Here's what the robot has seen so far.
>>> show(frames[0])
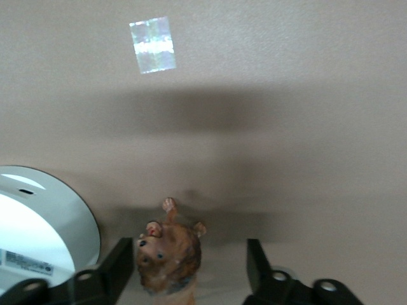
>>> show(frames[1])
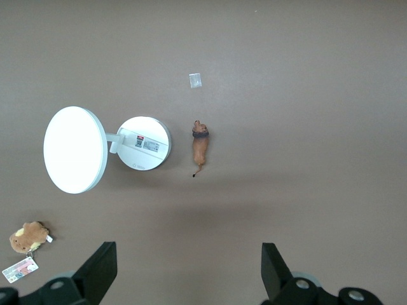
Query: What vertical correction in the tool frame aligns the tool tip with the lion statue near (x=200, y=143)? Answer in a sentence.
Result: Shift 55mm up to line up.
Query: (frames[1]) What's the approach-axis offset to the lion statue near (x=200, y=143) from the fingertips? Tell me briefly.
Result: Close to 350mm.
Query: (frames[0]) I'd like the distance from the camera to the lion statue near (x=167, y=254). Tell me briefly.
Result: Somewhere near 126mm.
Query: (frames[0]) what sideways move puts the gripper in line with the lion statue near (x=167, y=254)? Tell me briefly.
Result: Something like 9mm left.
